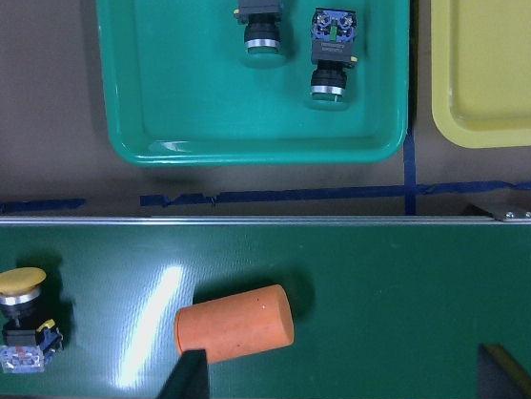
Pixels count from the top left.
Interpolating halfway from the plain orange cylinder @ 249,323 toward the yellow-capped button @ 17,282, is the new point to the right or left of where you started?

left

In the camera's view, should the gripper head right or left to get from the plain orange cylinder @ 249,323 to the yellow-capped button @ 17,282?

left

